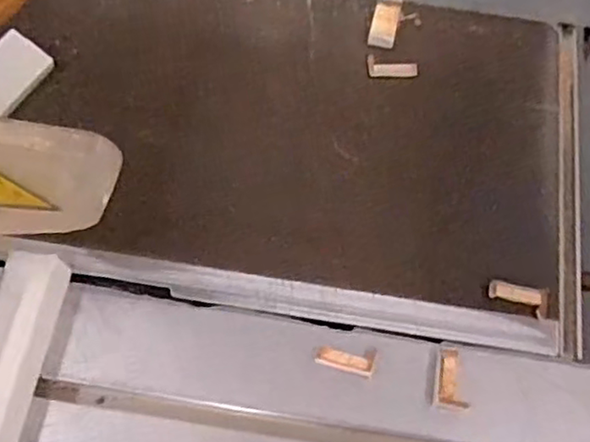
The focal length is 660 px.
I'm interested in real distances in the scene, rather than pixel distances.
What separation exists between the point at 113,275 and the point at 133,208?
0.069 metres

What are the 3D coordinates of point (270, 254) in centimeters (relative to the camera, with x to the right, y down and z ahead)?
(-2.3, 3.3, 59.8)

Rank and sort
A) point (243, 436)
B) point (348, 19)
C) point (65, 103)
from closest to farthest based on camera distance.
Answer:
point (243, 436)
point (65, 103)
point (348, 19)

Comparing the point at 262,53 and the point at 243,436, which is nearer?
the point at 243,436

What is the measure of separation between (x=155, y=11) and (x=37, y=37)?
0.415ft

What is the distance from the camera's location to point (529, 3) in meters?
0.758

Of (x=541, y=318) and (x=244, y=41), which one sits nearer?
(x=541, y=318)

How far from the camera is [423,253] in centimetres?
60.2

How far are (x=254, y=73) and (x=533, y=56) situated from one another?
29.8 cm

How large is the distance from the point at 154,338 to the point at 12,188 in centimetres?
18.0

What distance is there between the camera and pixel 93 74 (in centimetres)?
69.8

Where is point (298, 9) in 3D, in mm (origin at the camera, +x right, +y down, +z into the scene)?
(3, -224, 753)

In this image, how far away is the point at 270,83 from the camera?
0.696 m

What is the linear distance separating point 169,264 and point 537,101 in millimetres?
413

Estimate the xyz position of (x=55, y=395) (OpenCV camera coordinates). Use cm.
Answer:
(-20.3, 14.9, 53.7)

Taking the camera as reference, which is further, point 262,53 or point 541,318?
point 262,53

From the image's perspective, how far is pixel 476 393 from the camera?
540mm

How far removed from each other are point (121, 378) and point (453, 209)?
0.343 m

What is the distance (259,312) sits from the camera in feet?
1.869

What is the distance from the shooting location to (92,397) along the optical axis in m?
0.536

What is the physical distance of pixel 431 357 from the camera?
54.6 centimetres

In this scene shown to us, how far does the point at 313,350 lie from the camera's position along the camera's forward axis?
1.805 feet

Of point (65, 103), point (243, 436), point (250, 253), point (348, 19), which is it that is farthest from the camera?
point (348, 19)
